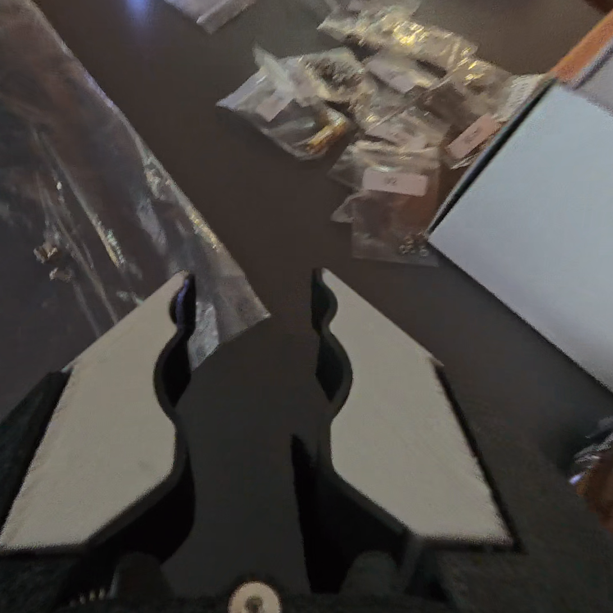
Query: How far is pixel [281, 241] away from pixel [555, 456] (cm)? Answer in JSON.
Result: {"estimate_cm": 14.1}
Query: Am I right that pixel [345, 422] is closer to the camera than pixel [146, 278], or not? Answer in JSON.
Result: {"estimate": true}
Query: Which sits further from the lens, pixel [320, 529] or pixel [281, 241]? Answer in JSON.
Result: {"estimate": "pixel [281, 241]"}
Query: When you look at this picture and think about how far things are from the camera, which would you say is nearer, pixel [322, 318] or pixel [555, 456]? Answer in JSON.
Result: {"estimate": "pixel [322, 318]"}
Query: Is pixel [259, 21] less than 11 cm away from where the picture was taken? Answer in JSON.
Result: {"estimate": false}
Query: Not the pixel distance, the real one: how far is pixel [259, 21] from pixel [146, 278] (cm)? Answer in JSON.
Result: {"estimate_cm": 17.3}
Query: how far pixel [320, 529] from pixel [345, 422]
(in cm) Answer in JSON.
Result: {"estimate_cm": 9.7}
